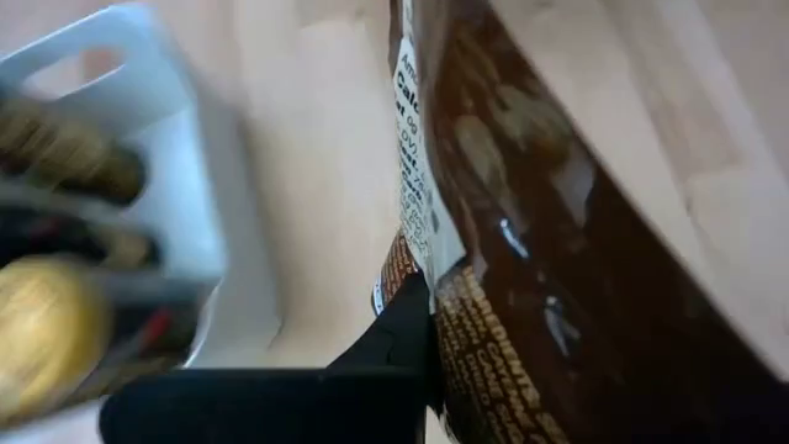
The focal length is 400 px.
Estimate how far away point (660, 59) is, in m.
0.23
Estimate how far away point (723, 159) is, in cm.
20.7
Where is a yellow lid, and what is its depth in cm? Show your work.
Location: (53, 307)
Edges: (54, 259), (54, 401)
Size in pixels = 401 − 259 = 142 px
Actual size ≈ 5.0 cm
Depth = focal length × actual size ÷ size in pixels = 400 × 5.0 ÷ 142 = 14.1 cm
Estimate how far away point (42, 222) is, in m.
0.19
